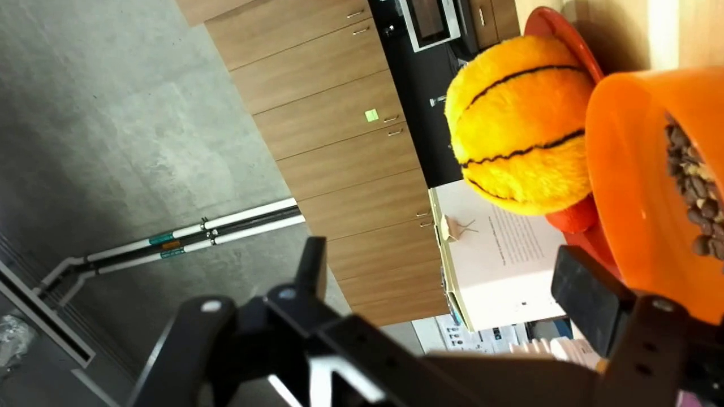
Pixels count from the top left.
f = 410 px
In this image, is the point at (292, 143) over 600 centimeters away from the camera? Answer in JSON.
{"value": false}

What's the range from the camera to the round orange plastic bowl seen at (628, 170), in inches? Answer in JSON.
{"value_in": 8.6}

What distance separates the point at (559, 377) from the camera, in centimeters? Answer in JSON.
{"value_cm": 8.8}

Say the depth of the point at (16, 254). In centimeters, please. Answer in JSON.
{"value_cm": 376.5}

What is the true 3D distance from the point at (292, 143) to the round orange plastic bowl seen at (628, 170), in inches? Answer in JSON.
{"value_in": 103.6}

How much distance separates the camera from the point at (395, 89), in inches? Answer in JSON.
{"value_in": 98.4}

